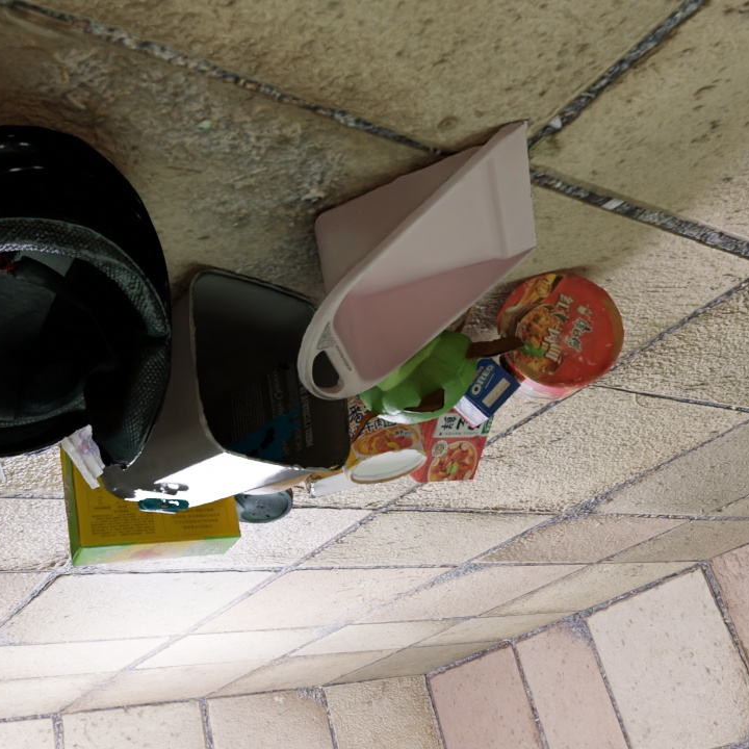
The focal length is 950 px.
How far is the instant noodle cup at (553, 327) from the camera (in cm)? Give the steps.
Opposite edges: (497, 332), (624, 332)
Actual span ≈ 14.8 cm
Span in the image = 624 - 497 = 127 px
Distance from the camera = focal length × actual span / span in the image = 950 × 14.8 / 127 = 110.7 cm
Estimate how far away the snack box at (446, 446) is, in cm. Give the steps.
Opposite edges: (419, 425), (491, 425)
Actual span ≈ 10.1 cm
Span in the image = 491 - 419 = 72 px
Distance from the camera = focal length × actual span / span in the image = 950 × 10.1 / 72 = 133.3 cm
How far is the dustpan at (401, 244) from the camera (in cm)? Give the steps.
Opposite edges: (524, 123), (312, 393)
Actual span ≈ 33.0 cm
Span in the image = √((524 - 312)² + (393 - 123)²) = 343 px
Distance from the camera = focal length × actual span / span in the image = 950 × 33.0 / 343 = 91.4 cm
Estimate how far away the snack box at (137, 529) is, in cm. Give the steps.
Opposite edges: (65, 508), (236, 509)
Actual span ≈ 21.8 cm
Span in the image = √((236 - 65)² + (509 - 508)²) = 171 px
Distance from the camera = focal length × actual span / span in the image = 950 × 21.8 / 171 = 121.1 cm
